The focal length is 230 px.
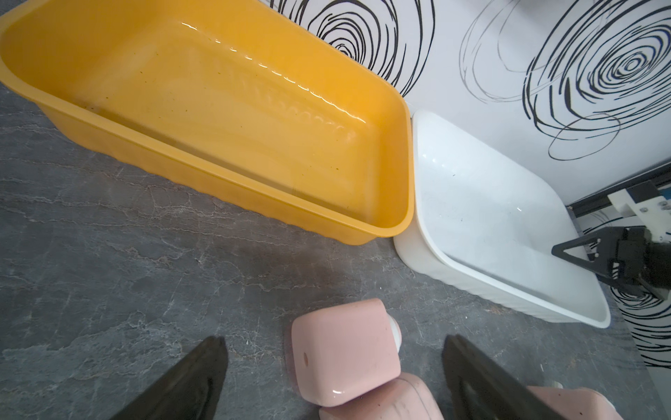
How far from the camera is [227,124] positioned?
282 mm

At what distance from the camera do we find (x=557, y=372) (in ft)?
1.134

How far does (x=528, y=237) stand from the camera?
0.451 metres

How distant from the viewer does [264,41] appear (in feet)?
1.058

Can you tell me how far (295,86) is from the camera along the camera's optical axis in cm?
35.6

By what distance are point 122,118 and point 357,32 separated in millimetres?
377

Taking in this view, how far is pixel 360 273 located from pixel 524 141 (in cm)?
53.5

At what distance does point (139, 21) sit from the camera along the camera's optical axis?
0.268m

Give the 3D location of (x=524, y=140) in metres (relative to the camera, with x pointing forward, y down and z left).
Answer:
(0.542, -0.153, -0.442)

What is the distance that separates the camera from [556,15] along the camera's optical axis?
372 mm

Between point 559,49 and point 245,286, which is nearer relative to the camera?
point 245,286

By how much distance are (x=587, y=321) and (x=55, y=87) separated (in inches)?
24.62

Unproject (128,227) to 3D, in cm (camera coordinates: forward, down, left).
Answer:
(20.1, 1.3, 17.5)

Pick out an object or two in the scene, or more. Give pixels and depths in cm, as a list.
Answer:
- glossy yellow plastic tray [225,109]: 28.8 cm
- grey tabletop [109,254]: 18.8 cm
- white plastic tray [471,203]: 43.2 cm
- pink pencil sharpener [340,358]: 15.3 cm

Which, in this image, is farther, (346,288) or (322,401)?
(346,288)

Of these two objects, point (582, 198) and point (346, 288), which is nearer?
point (346, 288)

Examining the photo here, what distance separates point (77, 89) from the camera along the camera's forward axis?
0.722ft

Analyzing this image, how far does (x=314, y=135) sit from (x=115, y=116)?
21.4cm
